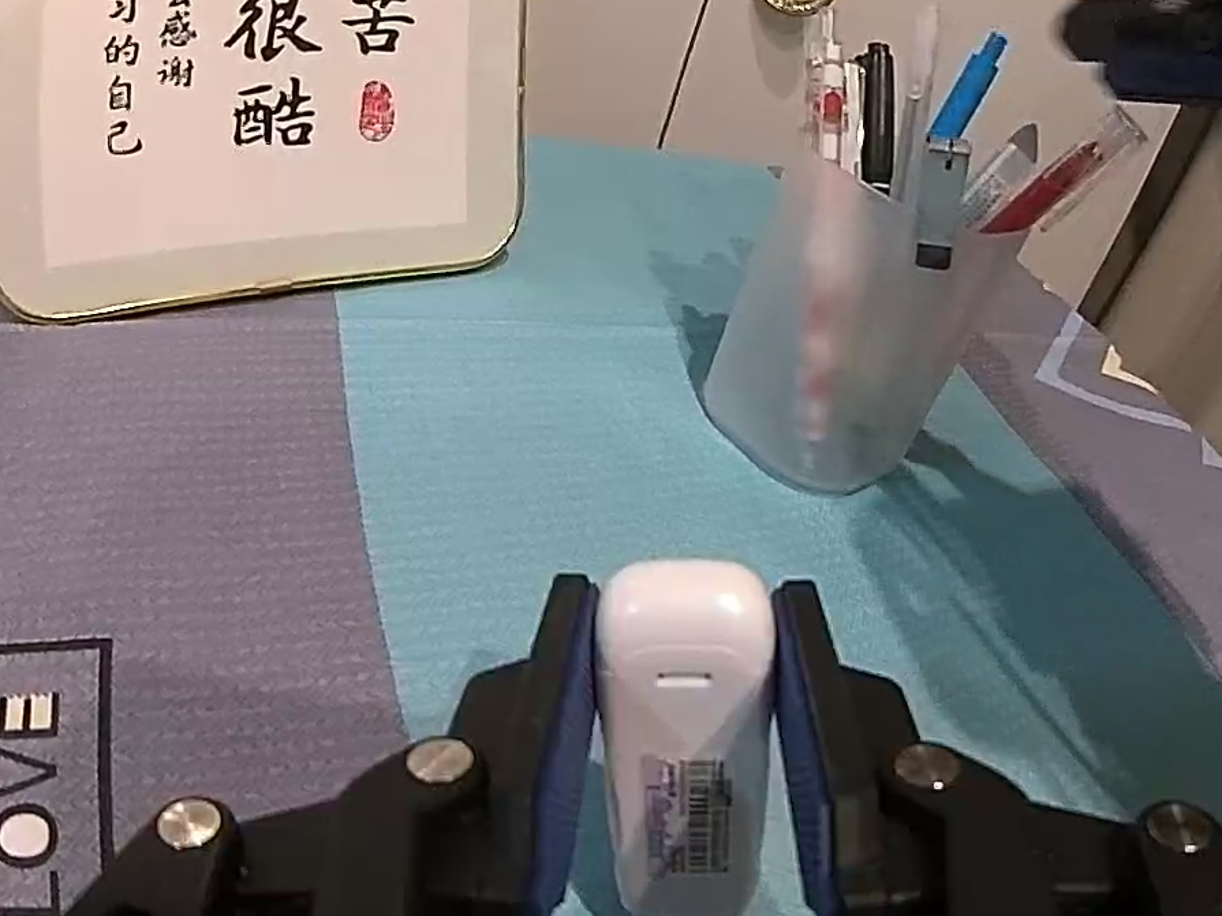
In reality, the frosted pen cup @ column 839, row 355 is 7 centimetres wide.
